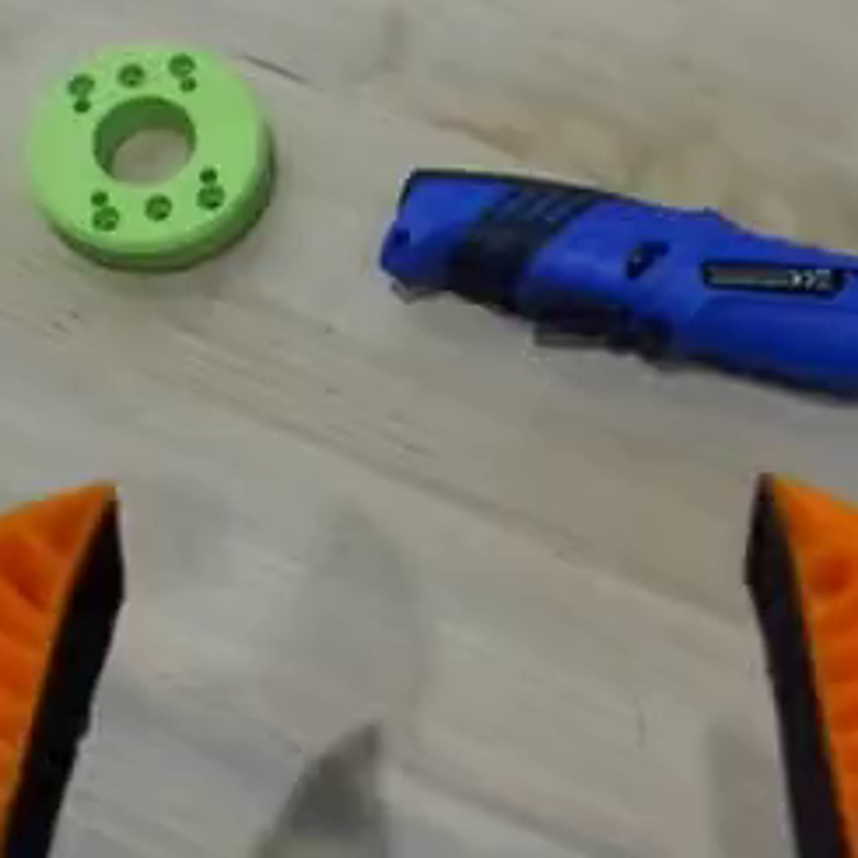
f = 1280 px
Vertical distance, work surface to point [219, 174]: 2 centimeters
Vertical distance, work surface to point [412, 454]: 0 centimeters
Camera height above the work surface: 43 centimeters
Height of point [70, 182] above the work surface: 2 centimeters
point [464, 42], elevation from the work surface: 0 centimeters
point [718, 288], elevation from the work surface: 4 centimeters
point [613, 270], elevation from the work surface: 4 centimeters
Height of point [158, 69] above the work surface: 2 centimeters
